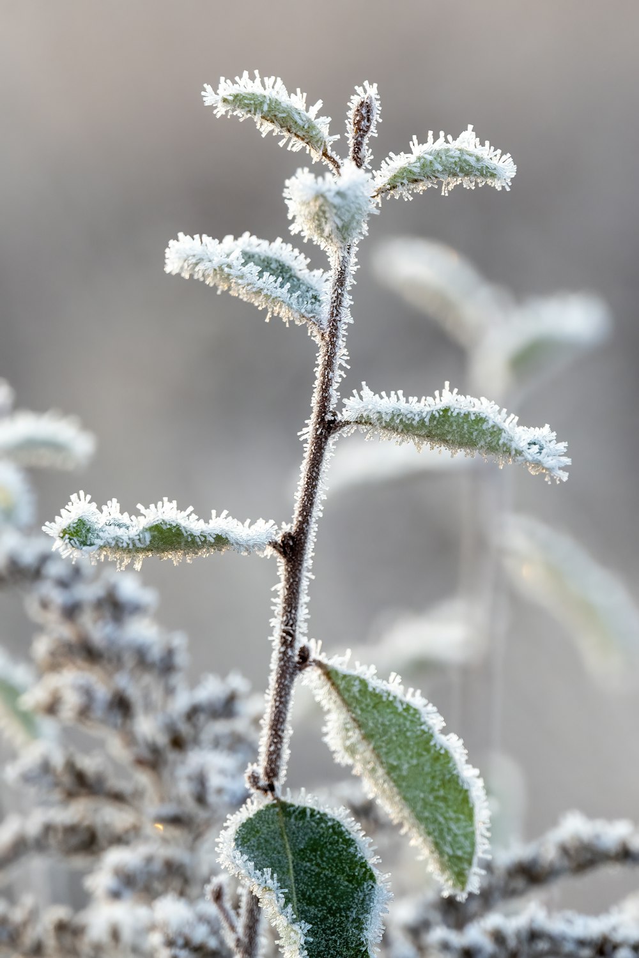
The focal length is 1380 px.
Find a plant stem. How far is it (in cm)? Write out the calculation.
Position in the image: (304, 532)
Endpoints: (266, 789), (346, 249)
Span in pixels = sqrt((346 - 266)^2 + (789 - 249)^2) = 546 px
Physical span ≈ 6.0 cm
Distance = focal length * physical span / span in pixels = 1380 * 6.0 / 546 = 15.2 cm
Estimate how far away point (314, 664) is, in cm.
15.5
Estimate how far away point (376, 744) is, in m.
0.152
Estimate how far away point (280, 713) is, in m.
0.152
